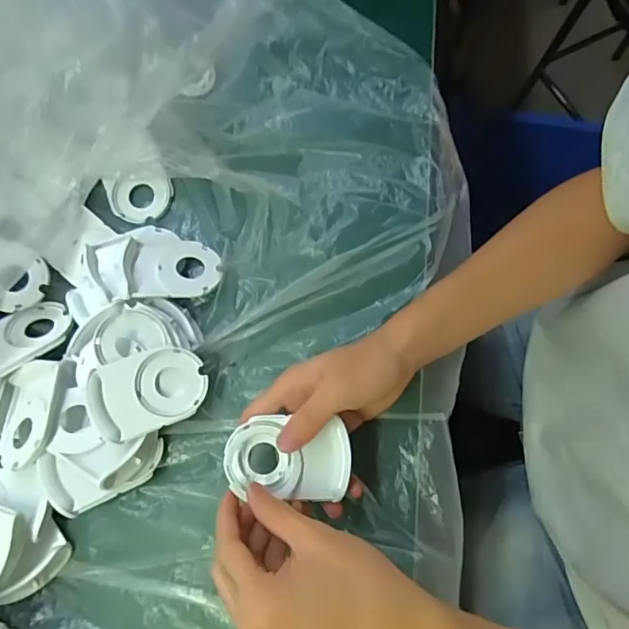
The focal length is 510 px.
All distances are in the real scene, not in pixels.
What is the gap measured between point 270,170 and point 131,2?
0.159 meters

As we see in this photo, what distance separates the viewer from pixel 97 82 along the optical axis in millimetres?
464

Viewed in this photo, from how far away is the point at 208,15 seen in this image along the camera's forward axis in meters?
0.469

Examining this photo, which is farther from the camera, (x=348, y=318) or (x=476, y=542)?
(x=476, y=542)

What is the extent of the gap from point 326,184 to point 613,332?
0.868 ft

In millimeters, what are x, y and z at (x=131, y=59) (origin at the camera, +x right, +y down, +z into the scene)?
(-162, -226, 459)

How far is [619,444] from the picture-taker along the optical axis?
0.384 metres

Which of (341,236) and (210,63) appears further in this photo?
(210,63)

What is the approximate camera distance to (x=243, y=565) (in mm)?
271

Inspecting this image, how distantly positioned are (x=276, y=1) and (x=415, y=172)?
0.695 feet

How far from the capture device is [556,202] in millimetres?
391

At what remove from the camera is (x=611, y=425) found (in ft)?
1.297

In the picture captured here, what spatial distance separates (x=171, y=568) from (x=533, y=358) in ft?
1.266

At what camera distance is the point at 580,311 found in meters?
0.433

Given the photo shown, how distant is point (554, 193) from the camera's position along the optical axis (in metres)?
0.396

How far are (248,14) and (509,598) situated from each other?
629 mm

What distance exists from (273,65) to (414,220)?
0.645ft

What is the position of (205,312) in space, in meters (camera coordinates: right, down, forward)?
(-0.093, -0.002, 0.435)

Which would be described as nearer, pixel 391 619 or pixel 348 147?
pixel 391 619

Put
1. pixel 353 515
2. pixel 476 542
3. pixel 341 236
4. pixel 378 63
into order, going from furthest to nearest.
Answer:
1. pixel 476 542
2. pixel 378 63
3. pixel 341 236
4. pixel 353 515

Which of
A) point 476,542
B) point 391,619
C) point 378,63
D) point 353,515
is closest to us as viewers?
point 391,619

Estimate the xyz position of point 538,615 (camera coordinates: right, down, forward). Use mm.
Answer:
(227, 304, 503)

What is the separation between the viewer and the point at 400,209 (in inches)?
16.70
